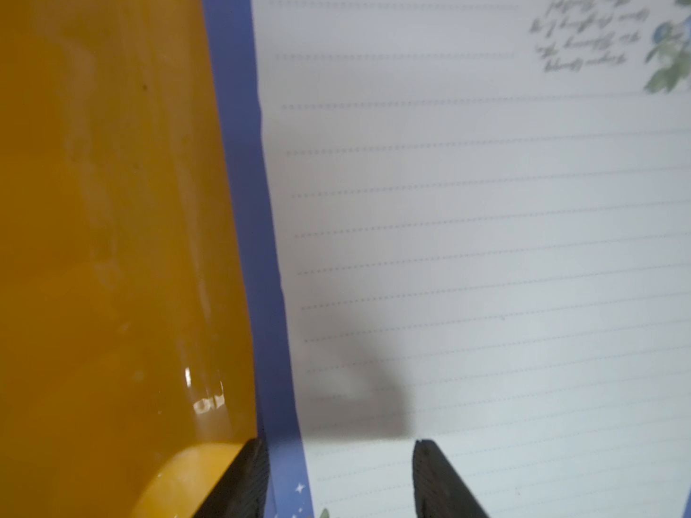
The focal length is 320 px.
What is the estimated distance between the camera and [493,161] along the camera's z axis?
8.6 centimetres

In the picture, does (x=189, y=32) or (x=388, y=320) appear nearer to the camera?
(x=189, y=32)

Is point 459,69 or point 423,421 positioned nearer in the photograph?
point 459,69

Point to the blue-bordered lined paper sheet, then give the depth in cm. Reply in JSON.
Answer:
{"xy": [518, 277], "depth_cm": 9.4}

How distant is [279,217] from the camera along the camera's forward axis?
0.082 meters

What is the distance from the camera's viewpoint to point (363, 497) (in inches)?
4.14

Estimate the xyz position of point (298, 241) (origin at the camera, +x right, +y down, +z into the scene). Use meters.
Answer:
(-0.012, -0.004, 0.084)

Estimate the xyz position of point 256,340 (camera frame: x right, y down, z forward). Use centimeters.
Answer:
(-2.5, 2.1, 8.7)

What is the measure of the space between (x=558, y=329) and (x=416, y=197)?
61mm

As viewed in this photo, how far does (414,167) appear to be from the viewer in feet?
0.274

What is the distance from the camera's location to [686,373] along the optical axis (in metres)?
0.114

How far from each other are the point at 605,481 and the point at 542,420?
0.135 ft

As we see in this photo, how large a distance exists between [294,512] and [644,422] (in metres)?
0.128

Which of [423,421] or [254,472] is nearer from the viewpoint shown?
[254,472]

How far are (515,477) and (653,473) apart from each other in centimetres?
6.1

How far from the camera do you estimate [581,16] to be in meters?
0.082

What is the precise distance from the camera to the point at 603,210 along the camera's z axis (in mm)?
94

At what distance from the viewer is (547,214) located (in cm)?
9.1
